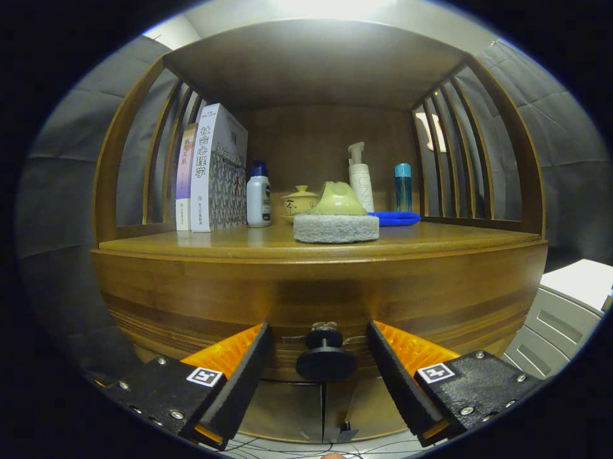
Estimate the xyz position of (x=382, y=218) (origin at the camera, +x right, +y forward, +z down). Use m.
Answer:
(0.124, 0.328, -0.021)

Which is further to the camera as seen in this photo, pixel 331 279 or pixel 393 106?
pixel 393 106

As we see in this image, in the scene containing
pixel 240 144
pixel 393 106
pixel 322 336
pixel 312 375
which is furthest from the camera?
pixel 393 106

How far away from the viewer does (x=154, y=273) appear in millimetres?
151

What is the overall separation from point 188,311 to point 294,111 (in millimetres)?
556

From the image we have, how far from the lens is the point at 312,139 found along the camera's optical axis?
1.578 feet

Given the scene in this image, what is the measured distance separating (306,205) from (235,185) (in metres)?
0.150

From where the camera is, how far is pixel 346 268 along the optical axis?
0.145 metres

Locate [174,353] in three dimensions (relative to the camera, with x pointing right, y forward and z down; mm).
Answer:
(-152, 156, 155)

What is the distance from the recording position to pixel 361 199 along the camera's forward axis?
40.0cm

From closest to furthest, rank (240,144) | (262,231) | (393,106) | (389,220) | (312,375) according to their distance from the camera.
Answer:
(312,375), (262,231), (389,220), (240,144), (393,106)

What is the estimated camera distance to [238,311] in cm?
15.0

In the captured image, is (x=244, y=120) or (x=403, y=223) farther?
(x=244, y=120)

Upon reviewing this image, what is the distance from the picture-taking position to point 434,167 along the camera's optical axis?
0.416 m

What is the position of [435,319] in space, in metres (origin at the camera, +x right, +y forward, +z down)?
(0.117, 0.147, 0.094)

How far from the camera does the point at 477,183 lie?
10.17 inches

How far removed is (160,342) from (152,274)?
10.1 cm

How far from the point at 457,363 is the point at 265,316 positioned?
0.455 ft

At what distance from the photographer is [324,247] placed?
0.498ft

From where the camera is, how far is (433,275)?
0.144 meters

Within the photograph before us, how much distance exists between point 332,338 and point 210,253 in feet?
0.395

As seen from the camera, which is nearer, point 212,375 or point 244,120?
point 212,375

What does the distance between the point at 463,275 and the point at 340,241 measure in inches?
4.69
